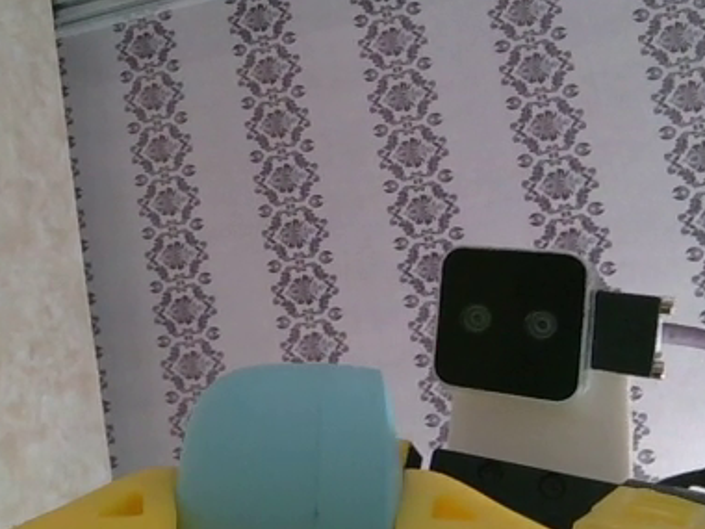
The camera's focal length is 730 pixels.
Q1. Identify the one closer to the camera: point 653,75 or the case at 292,524.
a: point 653,75
b: the case at 292,524
A1. b: the case at 292,524

Q2. What is the distance between point 653,75 and the case at 292,524, measured point to point?
a: 75 cm
b: 126 cm
c: 27 cm
d: 45 cm
A2. a: 75 cm

Q3. Between point 553,247 and point 438,13, how far is it?
a: 13 cm
b: 27 cm
c: 55 cm
A3. b: 27 cm

Q4. Between point 488,91 and point 652,75, what's the distance?
a: 57 cm
b: 15 cm
c: 8 cm
d: 30 cm
A4. b: 15 cm

